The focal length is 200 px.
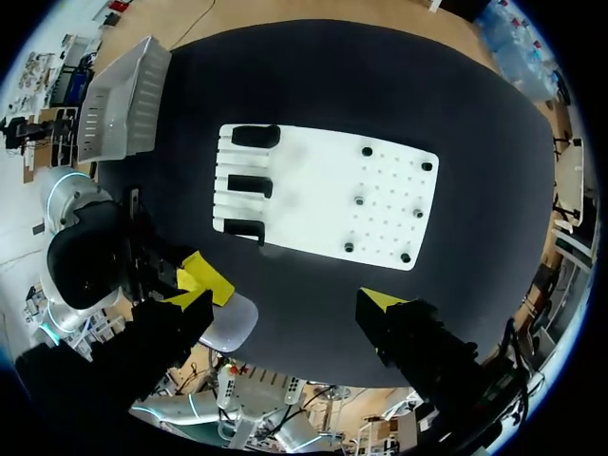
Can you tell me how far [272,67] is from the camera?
221 mm

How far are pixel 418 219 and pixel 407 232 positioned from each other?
0.073ft

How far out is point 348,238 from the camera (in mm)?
248

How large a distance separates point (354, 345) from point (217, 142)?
1.327ft

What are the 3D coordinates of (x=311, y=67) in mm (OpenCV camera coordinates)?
(26, -205, 210)

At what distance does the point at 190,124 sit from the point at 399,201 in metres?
0.33

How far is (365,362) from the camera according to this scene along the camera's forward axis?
0.30 meters

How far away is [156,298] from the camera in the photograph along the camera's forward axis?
138 millimetres

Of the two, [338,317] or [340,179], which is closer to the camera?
[340,179]

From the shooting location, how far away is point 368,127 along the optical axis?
0.22 m

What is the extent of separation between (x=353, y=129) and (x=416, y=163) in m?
0.09

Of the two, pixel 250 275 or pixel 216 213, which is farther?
pixel 250 275

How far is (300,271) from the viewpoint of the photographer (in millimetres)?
283

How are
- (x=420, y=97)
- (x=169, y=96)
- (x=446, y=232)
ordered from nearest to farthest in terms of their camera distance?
(x=420, y=97)
(x=446, y=232)
(x=169, y=96)

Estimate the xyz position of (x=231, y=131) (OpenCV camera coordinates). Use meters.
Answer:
(-0.083, -0.124, 0.249)

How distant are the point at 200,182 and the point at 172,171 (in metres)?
0.07

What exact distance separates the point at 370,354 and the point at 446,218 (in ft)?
0.90

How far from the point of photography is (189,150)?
0.916 ft

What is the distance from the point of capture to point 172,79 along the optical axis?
0.840 feet

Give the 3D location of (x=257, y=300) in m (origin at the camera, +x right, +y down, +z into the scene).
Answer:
(-0.056, 0.133, 0.316)

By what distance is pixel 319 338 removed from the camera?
30.9 cm

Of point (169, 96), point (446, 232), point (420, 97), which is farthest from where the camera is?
point (169, 96)

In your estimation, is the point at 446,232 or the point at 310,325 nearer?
the point at 446,232
